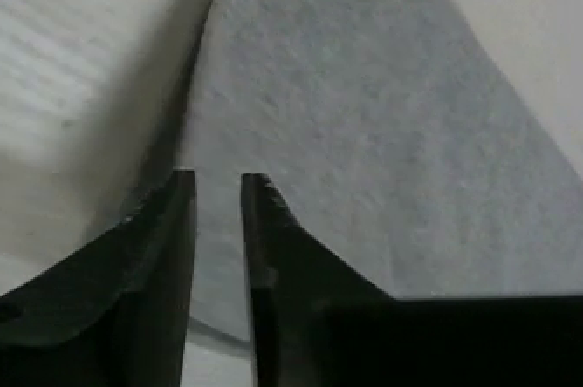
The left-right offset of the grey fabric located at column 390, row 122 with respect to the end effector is 6.8 cm to the right.
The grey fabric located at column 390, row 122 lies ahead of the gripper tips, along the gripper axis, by 9.2 cm.
